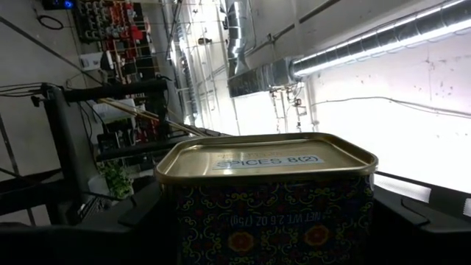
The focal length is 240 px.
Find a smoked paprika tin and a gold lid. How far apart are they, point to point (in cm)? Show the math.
Smoked paprika tin: pixel (268, 193), depth ≈ 6.7 cm
Gold lid: pixel (232, 160), depth ≈ 8.2 cm
Difference in the image plane ≈ 1.3 cm
Depth difference = 8.2 − 6.7 = 1.5 cm
Straight-line distance = √(difference in the image plane² + depth difference²) = √(1.3² + 1.5²) = 2.0 cm
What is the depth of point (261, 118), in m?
3.768
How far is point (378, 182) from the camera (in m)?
1.349
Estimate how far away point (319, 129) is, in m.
2.931
